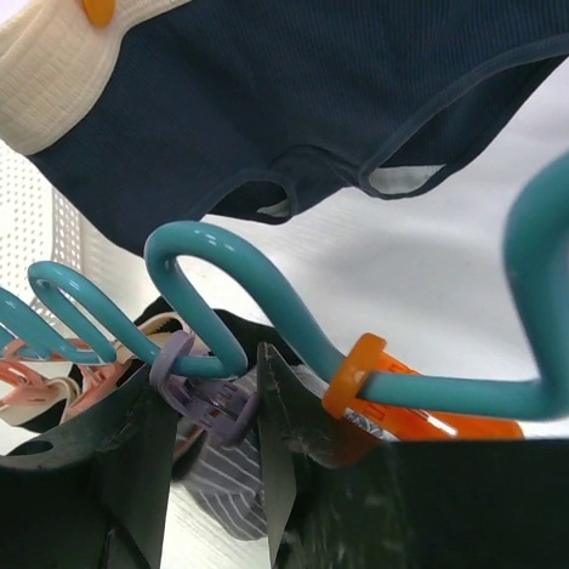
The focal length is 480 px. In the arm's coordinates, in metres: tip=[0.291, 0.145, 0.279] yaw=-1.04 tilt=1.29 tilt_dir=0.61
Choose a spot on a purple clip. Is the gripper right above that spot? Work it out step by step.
Purple clip: at (215, 405)
Going straight down, the gripper lands at: (322, 440)
Gap right in the image ≈ 0.002 m
Gap up in the image ≈ -0.016 m (measured parallel to the ground, though from here the point appears above the landing spot)
Image right, in the arm's axes = (cos(yaw), sin(yaw)) = (cos(-1.04), sin(-1.04)) = (0.506, -0.862)
Image up, in the arm's axes = (-sin(yaw), cos(yaw)) = (0.862, 0.506)
Move = gap right × image right + gap up × image up = 0.002 × (0.506, -0.862) + (-0.016) × (0.862, 0.506) = (-0.013, -0.010) m
Target = tip + move = (0.291, 0.145) + (-0.013, -0.010) = (0.278, 0.135) m
Length of the move = √((-0.013)² + (-0.010)²) = 0.016 m
Lined up (within 0.02 m)? 0.016 < 0.02, so yes
